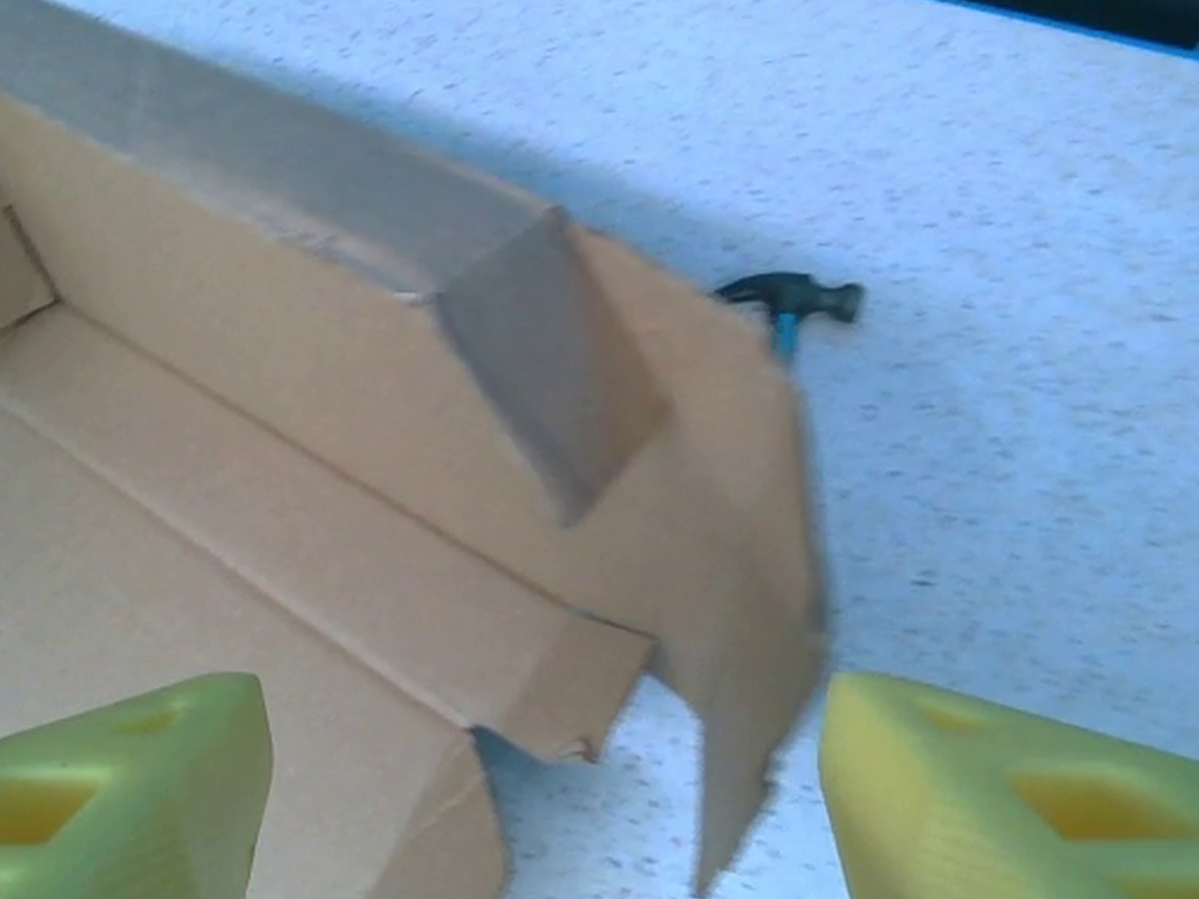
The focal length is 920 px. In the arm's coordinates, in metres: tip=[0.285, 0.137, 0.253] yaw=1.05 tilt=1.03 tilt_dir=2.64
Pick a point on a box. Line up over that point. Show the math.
Box: at (326, 420)
Going straight down, the gripper lands at: (562, 887)
Offset right in the image ~ -0.078 m
Offset up in the image ~ 0.138 m
Image right, in the arm's axes = (cos(yaw), sin(yaw)) = (cos(1.05), sin(1.05)) = (0.498, 0.867)
Image up, in the arm's axes = (-sin(yaw), cos(yaw)) = (-0.867, 0.498)
Move = offset right * image right + offset up * image up = -0.078 * (0.498, 0.867) + 0.138 * (-0.867, 0.498) = (-0.158, 0.001) m
Goal = tip + move = (0.285, 0.137) + (-0.158, 0.001) = (0.127, 0.138) m
Length of the move = sqrt((-0.158)**2 + 0.001**2) = 0.158 m
Lined up before moving (within 0.02 m)? 0.158 >= 0.02, so no
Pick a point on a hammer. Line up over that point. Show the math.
Hammer: at (790, 296)
Going straight down, the gripper lands at: (562, 887)
Offset right in the image ~ 0.103 m
Offset up in the image ~ 0.224 m
Image right, in the arm's axes = (cos(yaw), sin(yaw)) = (cos(1.05), sin(1.05)) = (0.498, 0.867)
Image up, in the arm's axes = (-sin(yaw), cos(yaw)) = (-0.867, 0.498)
Move = offset right * image right + offset up * image up = 0.103 * (0.498, 0.867) + 0.224 * (-0.867, 0.498) = (-0.143, 0.201) m
Goal = tip + move = (0.285, 0.137) + (-0.143, 0.201) = (0.142, 0.338) m
Length of the move = sqrt((-0.143)**2 + 0.201**2) = 0.247 m
Lined up before moving (within 0.02 m)? 0.247 >= 0.02, so no
